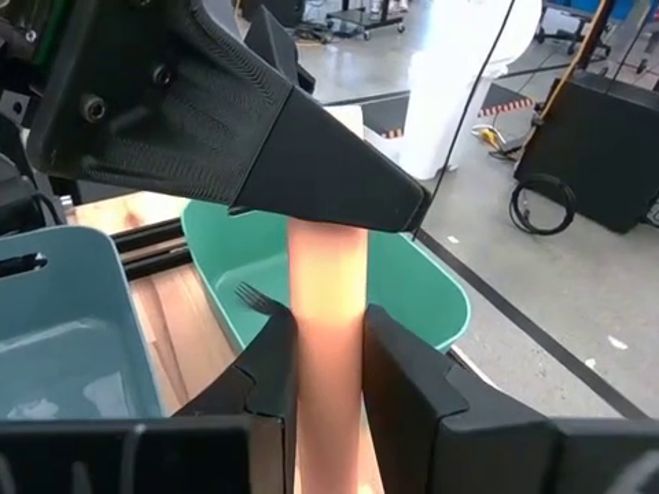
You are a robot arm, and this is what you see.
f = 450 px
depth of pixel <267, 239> It's 54.0cm away.
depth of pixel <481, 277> It's 187.4cm away.
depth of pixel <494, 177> It's 252.9cm away.
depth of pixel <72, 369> It's 41.2cm away.
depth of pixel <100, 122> It's 9.0cm away.
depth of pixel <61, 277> It's 41.6cm away.
